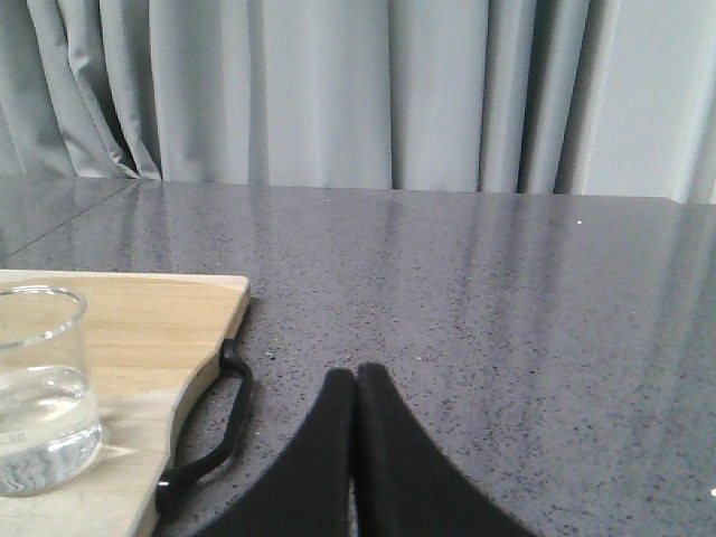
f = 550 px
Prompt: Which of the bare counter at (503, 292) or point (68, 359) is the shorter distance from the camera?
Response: point (68, 359)

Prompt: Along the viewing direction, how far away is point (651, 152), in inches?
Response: roughly 27.1 in

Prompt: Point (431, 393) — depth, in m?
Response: roughly 0.290 m

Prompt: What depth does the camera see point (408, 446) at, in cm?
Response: roughly 8.2 cm

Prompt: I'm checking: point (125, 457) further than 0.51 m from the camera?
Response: nope

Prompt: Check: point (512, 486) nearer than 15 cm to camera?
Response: nope

